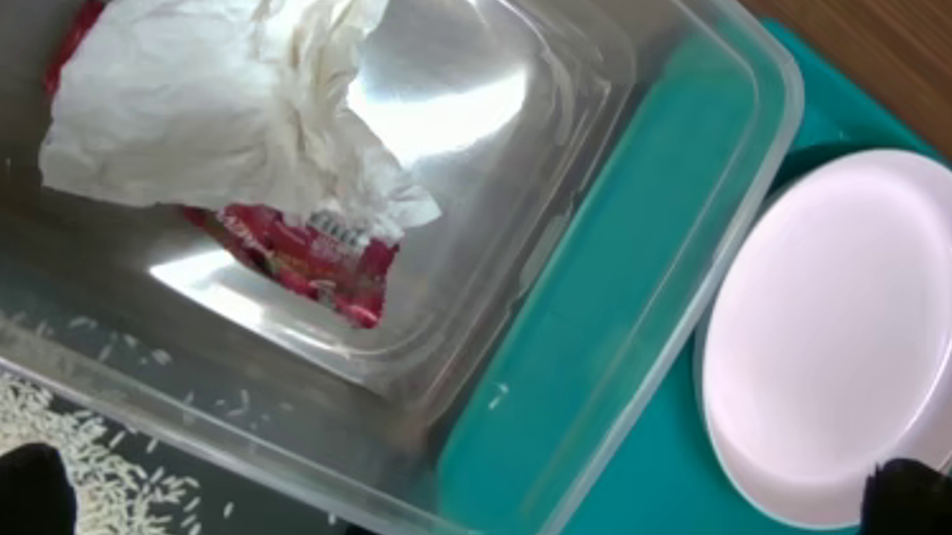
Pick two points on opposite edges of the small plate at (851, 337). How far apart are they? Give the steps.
Physical size ≈ 19.0 cm
Edges: (766, 514), (941, 165)
Apparent size = √((941 - 766)² + (514 - 165)²) = 390 px
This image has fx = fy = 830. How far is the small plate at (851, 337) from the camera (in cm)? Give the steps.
Distance from the camera = focal length × physical size / apparent size = 830 × 19.0 / 390 = 40.4 cm
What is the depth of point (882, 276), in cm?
41.7
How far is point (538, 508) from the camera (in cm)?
25.5
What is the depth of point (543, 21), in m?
0.331
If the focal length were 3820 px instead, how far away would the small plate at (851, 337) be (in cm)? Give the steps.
Distance from the camera = focal length × physical size / apparent size = 3820 × 19.0 / 390 = 186.1 cm
